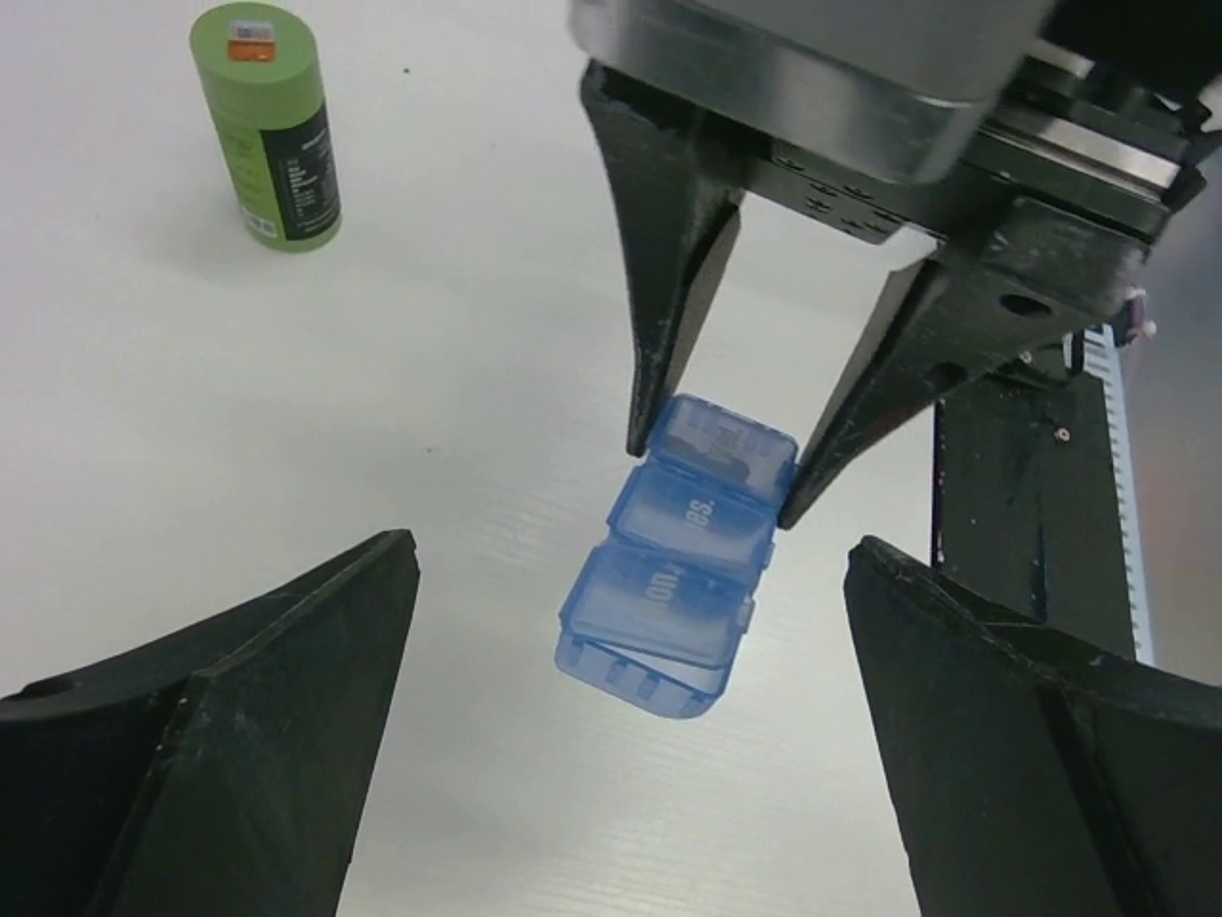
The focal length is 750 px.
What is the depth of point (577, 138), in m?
0.47
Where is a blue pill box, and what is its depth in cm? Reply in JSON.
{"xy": [673, 511], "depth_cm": 18.5}
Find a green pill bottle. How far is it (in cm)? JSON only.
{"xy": [252, 48], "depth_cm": 31.0}
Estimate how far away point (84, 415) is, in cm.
33.5
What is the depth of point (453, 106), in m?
0.46
